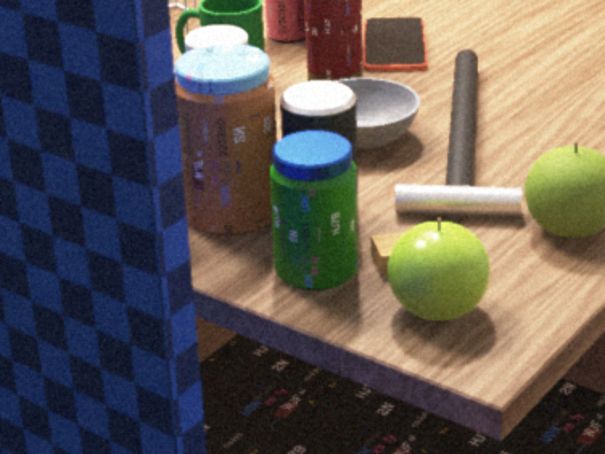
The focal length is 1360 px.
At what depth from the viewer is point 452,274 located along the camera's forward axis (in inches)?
41.09

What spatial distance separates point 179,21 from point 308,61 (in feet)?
0.483

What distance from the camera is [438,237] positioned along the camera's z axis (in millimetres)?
1057

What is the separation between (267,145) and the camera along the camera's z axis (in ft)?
3.886

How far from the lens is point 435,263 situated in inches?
41.12

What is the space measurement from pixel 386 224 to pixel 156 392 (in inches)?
23.91

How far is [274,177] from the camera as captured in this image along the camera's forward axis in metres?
1.095

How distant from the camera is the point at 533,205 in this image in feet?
3.845

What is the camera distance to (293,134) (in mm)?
1120

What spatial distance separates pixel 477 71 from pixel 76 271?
0.902 meters

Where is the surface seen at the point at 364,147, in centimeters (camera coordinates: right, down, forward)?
(6.0, -7.8, 133.3)

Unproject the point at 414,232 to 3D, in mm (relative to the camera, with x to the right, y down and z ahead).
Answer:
(87, 4, 1070)

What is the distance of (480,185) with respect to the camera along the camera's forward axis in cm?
127.9

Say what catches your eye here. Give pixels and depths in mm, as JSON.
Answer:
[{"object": "hammer", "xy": [460, 161], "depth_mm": 1268}, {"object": "jar", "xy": [314, 210], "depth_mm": 1086}]
